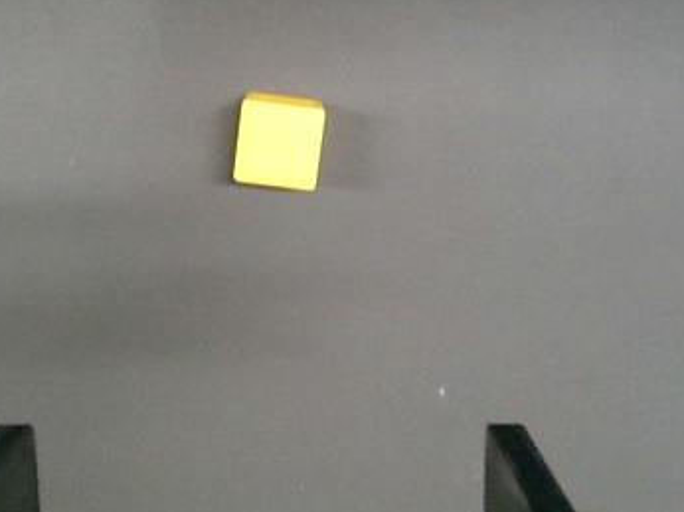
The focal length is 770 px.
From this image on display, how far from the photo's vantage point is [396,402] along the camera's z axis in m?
0.567

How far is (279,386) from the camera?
0.557m

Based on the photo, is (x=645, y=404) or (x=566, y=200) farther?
(x=645, y=404)

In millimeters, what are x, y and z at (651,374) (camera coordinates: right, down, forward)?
(222, 84, 575)

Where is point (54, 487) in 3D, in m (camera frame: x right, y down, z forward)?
(-0.212, 0.170, 0.568)

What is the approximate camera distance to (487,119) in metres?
0.513

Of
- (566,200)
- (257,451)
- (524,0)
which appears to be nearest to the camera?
(524,0)

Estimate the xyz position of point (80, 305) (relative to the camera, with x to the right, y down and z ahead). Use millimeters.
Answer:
(-183, 34, 530)

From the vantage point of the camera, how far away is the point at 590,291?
55.3cm

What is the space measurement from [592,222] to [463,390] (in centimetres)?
15.0

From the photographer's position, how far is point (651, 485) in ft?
1.971

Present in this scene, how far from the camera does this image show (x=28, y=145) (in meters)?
0.495

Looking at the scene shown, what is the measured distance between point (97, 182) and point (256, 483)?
0.816 feet

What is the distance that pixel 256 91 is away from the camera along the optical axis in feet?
1.628

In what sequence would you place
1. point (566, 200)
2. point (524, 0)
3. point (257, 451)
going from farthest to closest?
point (257, 451), point (566, 200), point (524, 0)

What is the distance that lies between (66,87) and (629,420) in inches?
18.25

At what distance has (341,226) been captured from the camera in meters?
0.527

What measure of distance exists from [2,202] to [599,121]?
1.337 feet

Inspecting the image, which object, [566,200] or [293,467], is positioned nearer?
[566,200]

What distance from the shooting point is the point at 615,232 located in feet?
1.777

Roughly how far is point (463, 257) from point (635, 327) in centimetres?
13.6

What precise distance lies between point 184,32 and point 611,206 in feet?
1.025
